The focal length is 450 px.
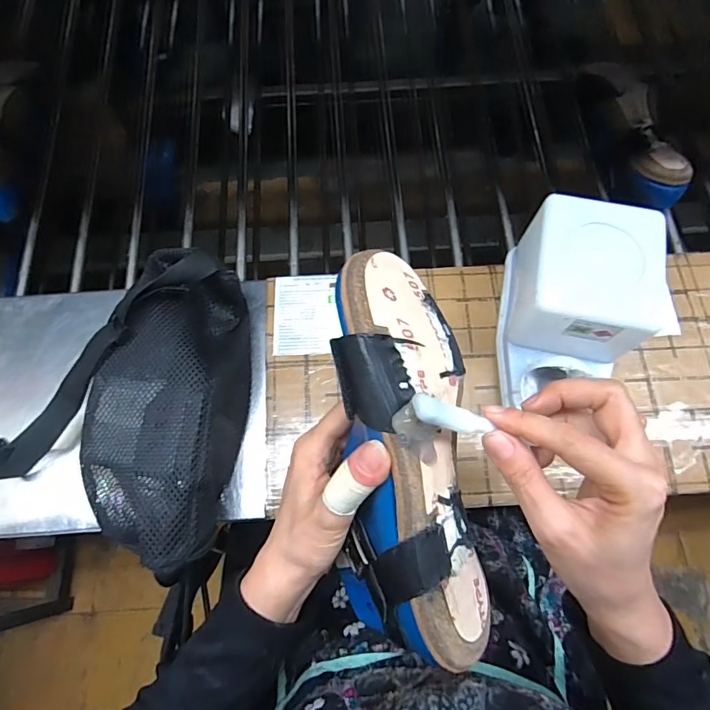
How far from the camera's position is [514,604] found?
1.374ft

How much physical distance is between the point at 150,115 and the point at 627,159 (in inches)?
28.44

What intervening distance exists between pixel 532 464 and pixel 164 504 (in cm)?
25.6

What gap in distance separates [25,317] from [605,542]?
1.773ft

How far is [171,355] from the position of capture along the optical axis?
1.202 ft

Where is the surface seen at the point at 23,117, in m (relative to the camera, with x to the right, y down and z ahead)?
(-0.418, -0.300, 0.568)

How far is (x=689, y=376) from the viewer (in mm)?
424

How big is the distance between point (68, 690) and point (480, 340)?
1.267 m

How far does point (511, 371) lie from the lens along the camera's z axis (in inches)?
15.79

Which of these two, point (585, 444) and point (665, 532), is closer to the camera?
point (585, 444)

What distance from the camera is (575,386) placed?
0.238 m

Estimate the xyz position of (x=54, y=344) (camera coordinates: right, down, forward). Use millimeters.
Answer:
(-306, -10, 458)

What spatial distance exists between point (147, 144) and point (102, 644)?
1119mm

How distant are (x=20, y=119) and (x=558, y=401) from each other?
2.283 ft

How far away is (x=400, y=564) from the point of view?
0.238 meters

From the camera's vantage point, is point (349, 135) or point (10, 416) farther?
point (349, 135)

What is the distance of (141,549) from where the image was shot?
0.324m

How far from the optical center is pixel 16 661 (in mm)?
1048

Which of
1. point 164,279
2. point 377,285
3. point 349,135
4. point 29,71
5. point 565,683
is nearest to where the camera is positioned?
point 377,285

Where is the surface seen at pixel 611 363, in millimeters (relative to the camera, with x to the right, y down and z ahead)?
(225, 8, 393)

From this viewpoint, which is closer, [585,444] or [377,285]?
[585,444]

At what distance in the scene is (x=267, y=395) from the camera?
1.395ft

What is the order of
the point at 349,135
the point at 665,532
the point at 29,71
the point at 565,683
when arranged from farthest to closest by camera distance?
the point at 665,532
the point at 349,135
the point at 29,71
the point at 565,683
